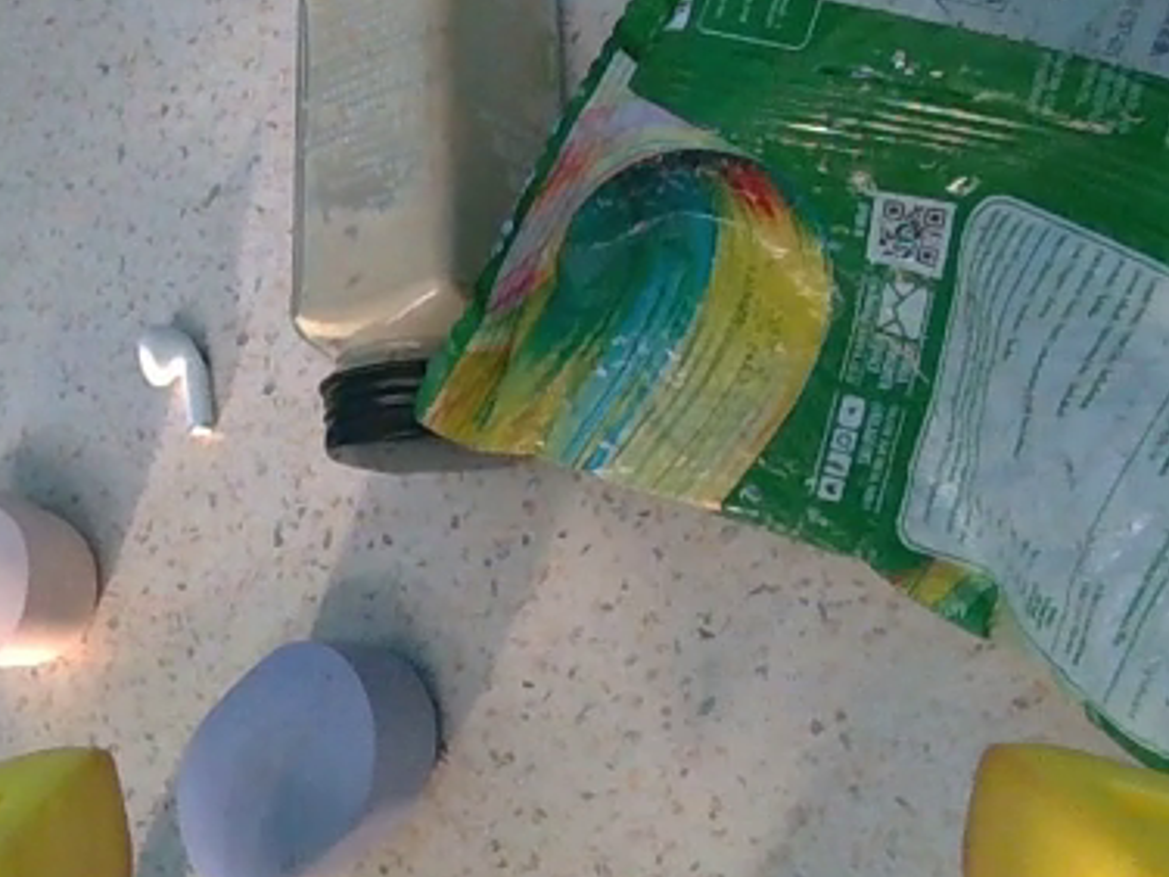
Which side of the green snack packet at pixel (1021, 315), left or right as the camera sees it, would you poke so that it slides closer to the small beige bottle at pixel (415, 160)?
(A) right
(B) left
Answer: (A) right
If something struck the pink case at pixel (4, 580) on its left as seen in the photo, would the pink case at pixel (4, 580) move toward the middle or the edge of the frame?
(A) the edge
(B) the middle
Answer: (B) the middle
